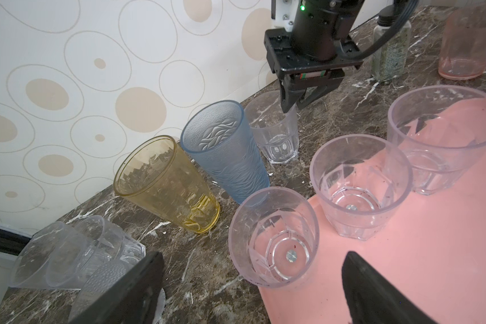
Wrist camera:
Measured at the fingertips, my distance to the black lid is 39.5 cm.
Of the tray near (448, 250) and the tall amber tumbler, the fingertips are closer to the tall amber tumbler.
